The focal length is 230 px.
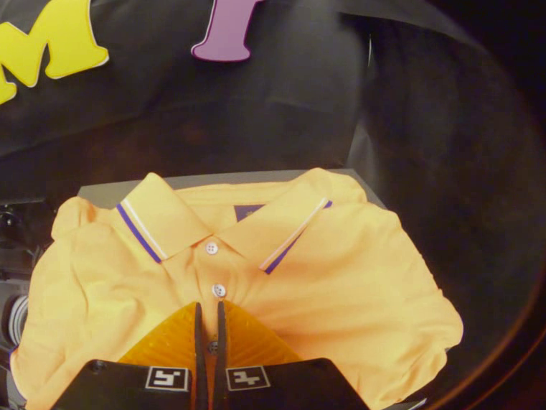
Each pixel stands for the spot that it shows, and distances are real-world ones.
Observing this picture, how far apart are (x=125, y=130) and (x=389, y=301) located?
0.63m

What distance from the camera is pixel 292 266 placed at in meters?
0.17

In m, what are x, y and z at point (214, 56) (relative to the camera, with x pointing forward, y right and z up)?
(0.409, -0.102, 0.390)

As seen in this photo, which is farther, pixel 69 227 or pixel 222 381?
pixel 69 227

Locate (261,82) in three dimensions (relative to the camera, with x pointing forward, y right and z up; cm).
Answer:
(49.9, -0.8, 34.5)

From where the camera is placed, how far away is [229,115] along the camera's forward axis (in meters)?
0.55

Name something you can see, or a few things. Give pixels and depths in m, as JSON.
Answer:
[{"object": "orange polo shirt", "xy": [336, 289], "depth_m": 0.159}]

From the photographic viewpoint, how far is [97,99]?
35.7 cm

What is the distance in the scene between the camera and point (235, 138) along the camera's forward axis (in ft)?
2.02

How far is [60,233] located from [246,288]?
0.17 m

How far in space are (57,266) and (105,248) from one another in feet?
0.17

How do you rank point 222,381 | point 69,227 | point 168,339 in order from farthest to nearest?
1. point 69,227
2. point 168,339
3. point 222,381

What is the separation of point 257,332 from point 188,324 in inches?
1.49

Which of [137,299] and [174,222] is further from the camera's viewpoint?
[174,222]

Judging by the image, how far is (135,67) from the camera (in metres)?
0.35

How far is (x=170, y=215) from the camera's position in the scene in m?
0.17

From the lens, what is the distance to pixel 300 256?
0.570 feet

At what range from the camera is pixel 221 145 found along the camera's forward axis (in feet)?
2.03
